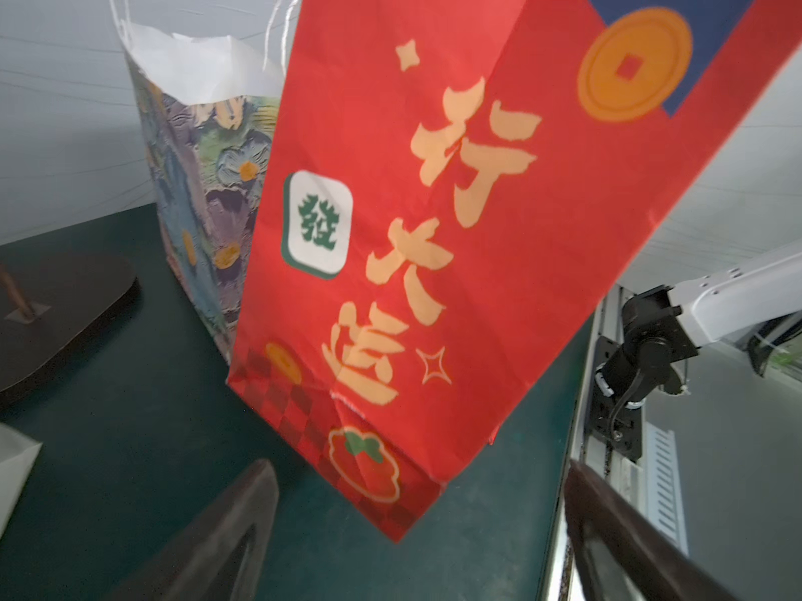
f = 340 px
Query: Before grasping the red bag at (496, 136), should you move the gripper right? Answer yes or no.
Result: yes
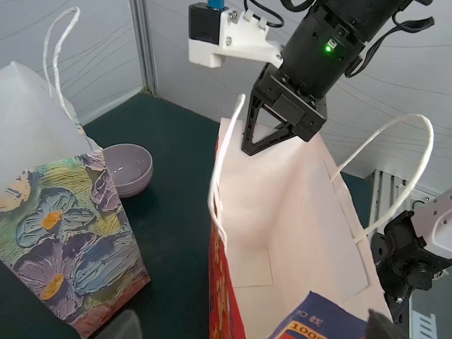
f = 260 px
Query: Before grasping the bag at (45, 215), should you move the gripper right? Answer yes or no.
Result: no
